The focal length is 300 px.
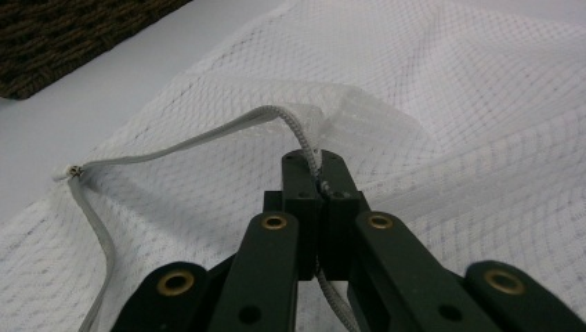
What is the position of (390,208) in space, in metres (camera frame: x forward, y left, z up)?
(0.135, -0.044, -0.019)

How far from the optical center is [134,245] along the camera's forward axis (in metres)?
0.145

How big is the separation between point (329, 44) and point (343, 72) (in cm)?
3.9

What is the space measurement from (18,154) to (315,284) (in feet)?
0.686

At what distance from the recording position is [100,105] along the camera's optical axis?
0.711ft

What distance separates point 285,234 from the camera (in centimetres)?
6.9

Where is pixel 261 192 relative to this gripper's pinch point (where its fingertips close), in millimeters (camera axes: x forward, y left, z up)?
(44, 25, -8)

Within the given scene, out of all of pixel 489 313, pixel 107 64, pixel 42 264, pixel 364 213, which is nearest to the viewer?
pixel 489 313

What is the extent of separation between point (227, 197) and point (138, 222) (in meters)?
0.046

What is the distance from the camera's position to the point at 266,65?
9.16 inches

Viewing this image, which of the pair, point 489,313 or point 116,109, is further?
point 116,109

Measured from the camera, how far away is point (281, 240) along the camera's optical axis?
0.067 meters

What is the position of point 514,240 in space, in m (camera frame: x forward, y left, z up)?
(0.133, -0.099, -0.033)

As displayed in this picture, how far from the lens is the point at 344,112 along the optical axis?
18.6 centimetres

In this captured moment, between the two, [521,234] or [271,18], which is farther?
[271,18]

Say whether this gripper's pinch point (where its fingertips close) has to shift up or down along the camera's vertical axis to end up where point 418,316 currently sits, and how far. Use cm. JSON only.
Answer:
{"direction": "down", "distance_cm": 1.7}

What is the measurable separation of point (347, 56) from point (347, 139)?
8.9 centimetres

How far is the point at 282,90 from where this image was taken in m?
0.211

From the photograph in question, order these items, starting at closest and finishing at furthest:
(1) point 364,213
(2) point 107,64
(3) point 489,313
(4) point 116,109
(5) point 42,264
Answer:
(3) point 489,313
(1) point 364,213
(5) point 42,264
(4) point 116,109
(2) point 107,64

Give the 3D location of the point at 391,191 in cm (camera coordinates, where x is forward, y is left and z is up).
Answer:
(14.2, -4.7, -1.2)

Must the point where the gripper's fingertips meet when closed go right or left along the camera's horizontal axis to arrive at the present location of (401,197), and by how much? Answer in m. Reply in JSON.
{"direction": "right", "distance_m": 0.042}

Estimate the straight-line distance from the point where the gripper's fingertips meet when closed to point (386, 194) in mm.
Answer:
46

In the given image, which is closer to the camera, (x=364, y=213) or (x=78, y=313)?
(x=364, y=213)

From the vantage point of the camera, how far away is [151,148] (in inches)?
7.32

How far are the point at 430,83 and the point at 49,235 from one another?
0.244 metres

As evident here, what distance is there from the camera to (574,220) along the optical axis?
0.137 m

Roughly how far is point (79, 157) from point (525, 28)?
34.2 centimetres
